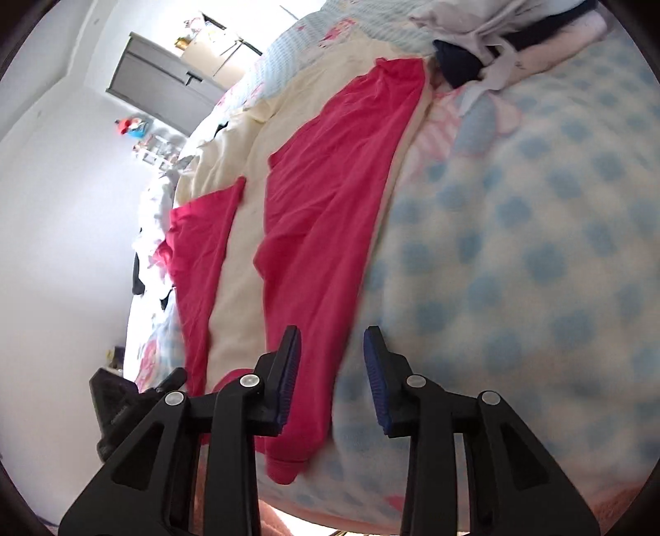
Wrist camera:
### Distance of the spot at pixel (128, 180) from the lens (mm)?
From the lens, the spot at pixel (128, 180) is about 1885 mm away.

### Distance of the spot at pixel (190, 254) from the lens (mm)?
From the lens, the spot at pixel (190, 254) is about 343 mm away.

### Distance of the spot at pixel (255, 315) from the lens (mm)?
From the lens, the spot at pixel (255, 315) is about 206 mm away.

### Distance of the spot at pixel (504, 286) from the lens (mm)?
From the lens, the spot at pixel (504, 286) is about 94 mm away.

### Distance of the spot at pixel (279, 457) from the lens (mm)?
From the lens, the spot at pixel (279, 457) is about 127 mm away.

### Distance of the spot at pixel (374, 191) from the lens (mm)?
From the lens, the spot at pixel (374, 191) is about 151 mm away.

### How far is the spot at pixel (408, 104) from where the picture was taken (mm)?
From the lens, the spot at pixel (408, 104) is about 164 mm away.

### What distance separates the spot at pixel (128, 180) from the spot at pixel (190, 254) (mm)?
The estimated distance from the spot at pixel (190, 254) to the spot at pixel (128, 180) is 2568 mm.

